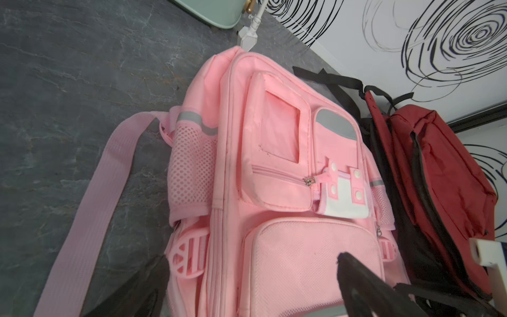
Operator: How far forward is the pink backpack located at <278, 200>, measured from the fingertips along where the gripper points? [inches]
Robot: 3.6 inches
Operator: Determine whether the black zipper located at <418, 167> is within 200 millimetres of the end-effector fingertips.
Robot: no
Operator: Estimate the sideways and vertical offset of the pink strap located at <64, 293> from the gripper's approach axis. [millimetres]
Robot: left 145 millimetres, then down 59 millimetres
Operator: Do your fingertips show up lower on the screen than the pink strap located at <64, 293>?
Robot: no
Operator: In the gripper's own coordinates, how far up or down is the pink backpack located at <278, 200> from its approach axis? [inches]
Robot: down 1.4 inches
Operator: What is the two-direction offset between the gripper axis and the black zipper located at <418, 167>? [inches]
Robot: right 11.8 inches, then down 2.6 inches
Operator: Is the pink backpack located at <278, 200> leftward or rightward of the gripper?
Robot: right
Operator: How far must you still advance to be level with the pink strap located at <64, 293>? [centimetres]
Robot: 1.6 centimetres
